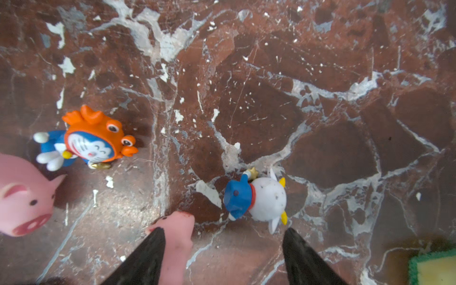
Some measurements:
Camera-frame coordinates of the orange-headed figurine (x right, y down, z forward), in cm? -> (-7.3, -0.2, 9.1)
Give three numbers, x, y, z, in cm: the position of the pink pig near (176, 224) relative to the camera, with axes x right, y down, z forward. -> (-3.3, 5.5, 11.7)
